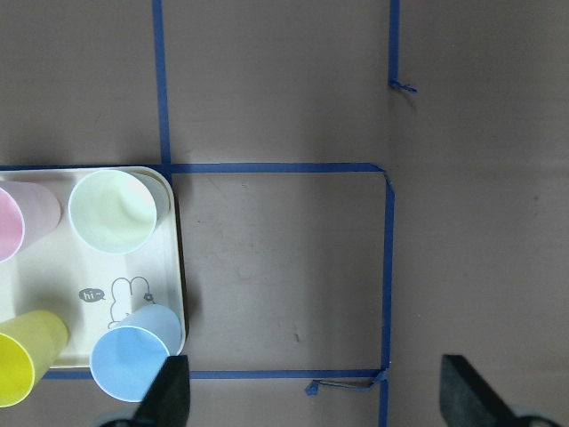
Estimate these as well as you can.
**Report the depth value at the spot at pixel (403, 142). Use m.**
0.439 metres

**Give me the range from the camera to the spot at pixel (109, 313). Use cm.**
46.8 centimetres

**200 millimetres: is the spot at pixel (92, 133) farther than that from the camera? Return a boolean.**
True

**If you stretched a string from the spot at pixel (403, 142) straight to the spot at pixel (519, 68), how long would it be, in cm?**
14.1 centimetres

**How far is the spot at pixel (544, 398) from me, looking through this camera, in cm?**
49.0 centimetres

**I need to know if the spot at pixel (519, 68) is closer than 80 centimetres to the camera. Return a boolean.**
True

